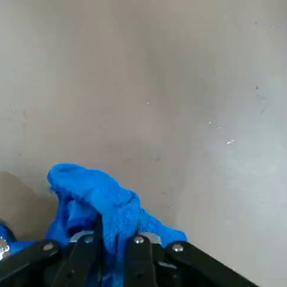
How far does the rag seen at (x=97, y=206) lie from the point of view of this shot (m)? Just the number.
0.122
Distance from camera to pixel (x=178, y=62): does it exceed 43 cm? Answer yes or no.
no
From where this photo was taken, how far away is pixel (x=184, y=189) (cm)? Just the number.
24.4
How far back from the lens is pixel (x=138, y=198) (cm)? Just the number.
13.3
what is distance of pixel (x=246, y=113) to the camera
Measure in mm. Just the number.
266
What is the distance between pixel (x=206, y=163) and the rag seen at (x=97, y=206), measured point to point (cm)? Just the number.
15.9
